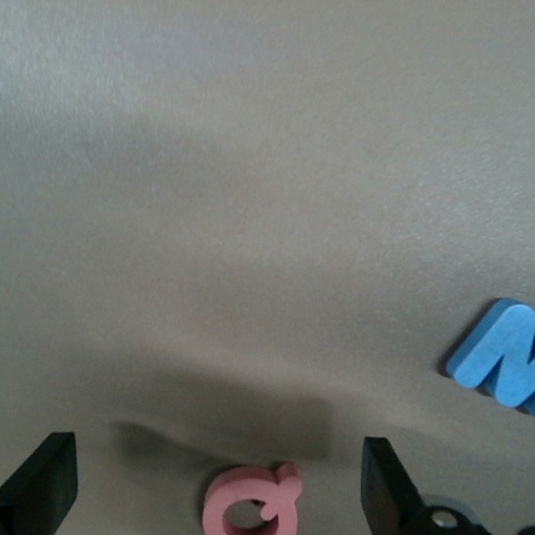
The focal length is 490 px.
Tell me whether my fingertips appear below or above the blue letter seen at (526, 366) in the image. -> Below.
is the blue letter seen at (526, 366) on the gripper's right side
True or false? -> True.
